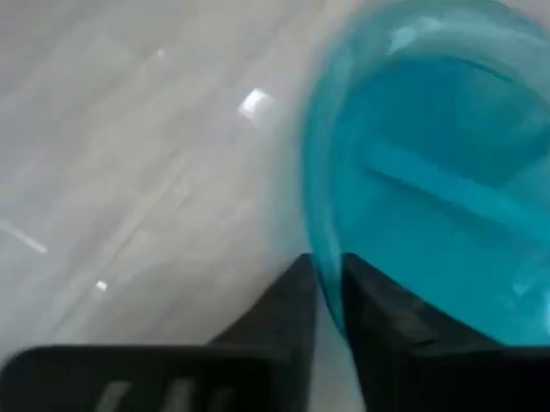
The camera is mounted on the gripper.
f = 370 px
Estimate depth: the spot at pixel column 86, row 65. Use a full sentence. The depth at the spot at pixel column 86, row 65 is 11.5 centimetres.
I want the one farther from the camera, the spot at pixel column 541, row 287 or the spot at pixel column 79, row 22. Use a full sentence. Between the spot at pixel column 541, row 287 and the spot at pixel column 79, row 22, the object deeper in the scene is the spot at pixel column 541, row 287.
Work out how far the spot at pixel column 245, row 286 is from the camera's viewpoint. Use a full sentence. The depth of the spot at pixel column 245, row 286 is 11.1 centimetres.
